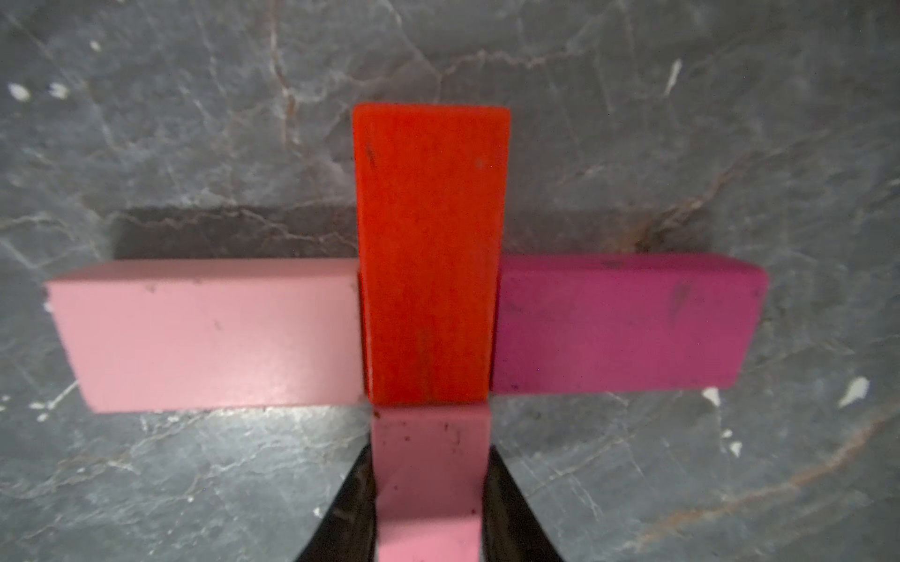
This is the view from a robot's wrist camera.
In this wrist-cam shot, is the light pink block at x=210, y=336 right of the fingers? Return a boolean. false
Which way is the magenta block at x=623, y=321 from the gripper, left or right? right
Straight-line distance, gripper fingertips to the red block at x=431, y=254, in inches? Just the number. 2.6
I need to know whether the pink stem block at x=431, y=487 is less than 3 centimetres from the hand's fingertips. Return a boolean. true
